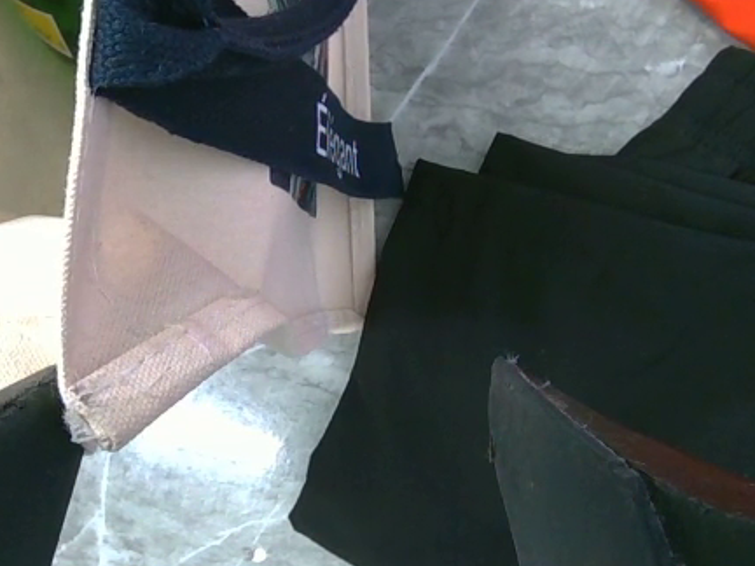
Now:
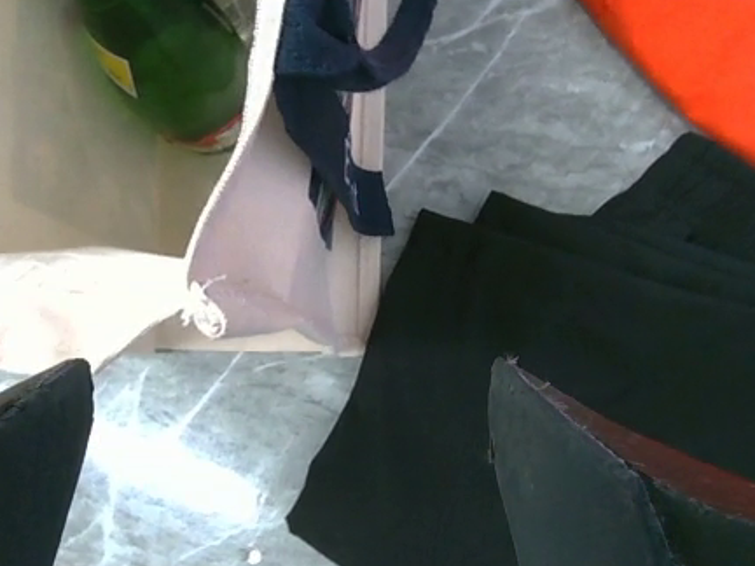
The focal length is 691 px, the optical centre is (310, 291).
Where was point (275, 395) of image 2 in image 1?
[268, 380]
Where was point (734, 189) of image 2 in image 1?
out of view
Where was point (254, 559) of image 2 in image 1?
[259, 558]
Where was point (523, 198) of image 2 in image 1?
[534, 138]
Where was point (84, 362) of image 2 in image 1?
moved
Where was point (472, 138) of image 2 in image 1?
[472, 72]
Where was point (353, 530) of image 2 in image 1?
[363, 525]
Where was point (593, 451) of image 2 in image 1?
on the gripper
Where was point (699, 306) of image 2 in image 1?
[748, 255]
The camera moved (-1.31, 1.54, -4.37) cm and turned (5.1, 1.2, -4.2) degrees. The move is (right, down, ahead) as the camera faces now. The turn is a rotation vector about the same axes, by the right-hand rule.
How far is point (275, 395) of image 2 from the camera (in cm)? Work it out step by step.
Match in image 1: (268, 380)
Lens distortion: small
With the camera's turn undone = (268, 380) rotated by (-5.1, -1.2, 4.2) degrees = (244, 440)
Shift in y = 440 - 395 = 45 px
Pixels from centre = 440 - 291 = 149 px
Depth = (focal length × move down - pixels from centre × move ahead) / shift = (691 × 1.54 - 149 × (-4.37)) / 45 = (1064.14 - (-651.13)) / 45 = 1715.27 / 45 = 38.1 cm
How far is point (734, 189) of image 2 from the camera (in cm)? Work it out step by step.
Match in image 1: out of view, so can't triangulate
Estimated depth ≈ 31.9 cm
